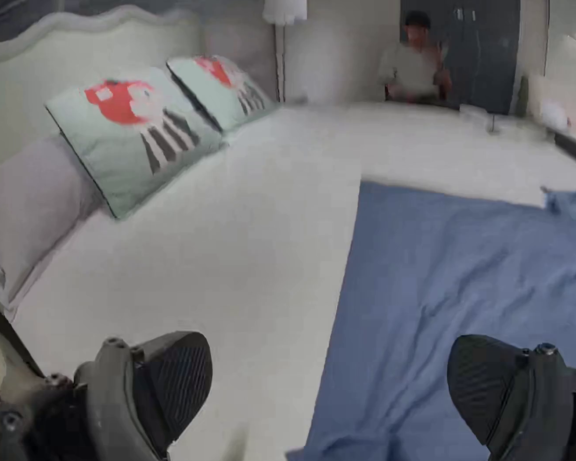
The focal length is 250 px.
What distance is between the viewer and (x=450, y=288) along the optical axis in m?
0.248

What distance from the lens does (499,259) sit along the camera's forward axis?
264 millimetres

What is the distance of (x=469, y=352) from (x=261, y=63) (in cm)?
263.9

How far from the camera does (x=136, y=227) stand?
17.31 inches

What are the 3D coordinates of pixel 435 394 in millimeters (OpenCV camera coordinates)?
(123, 150, 164)

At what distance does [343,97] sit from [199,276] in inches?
108.15

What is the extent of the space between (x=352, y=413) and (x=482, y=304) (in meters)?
0.191

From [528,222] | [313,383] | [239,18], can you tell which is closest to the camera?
[313,383]

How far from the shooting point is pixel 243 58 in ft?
5.910

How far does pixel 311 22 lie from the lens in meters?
2.056

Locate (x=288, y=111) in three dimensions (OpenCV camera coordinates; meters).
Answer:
(-0.014, -0.573, 1.121)

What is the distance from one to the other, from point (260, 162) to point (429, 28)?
178.5 cm

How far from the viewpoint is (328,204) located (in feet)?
1.390

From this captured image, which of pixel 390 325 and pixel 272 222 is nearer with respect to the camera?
pixel 390 325

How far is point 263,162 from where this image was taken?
1.990ft

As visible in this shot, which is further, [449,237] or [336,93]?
[336,93]

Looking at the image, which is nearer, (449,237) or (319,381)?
(319,381)

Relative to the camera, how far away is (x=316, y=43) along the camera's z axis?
7.192ft

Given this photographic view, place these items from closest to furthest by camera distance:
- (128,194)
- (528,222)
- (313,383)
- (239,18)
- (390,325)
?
(313,383) < (390,325) < (528,222) < (128,194) < (239,18)

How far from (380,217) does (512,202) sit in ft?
1.030

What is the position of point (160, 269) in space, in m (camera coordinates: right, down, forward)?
(-0.190, 0.057, 0.342)

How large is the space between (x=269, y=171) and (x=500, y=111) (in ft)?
10.397

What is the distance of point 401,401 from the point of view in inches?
6.63
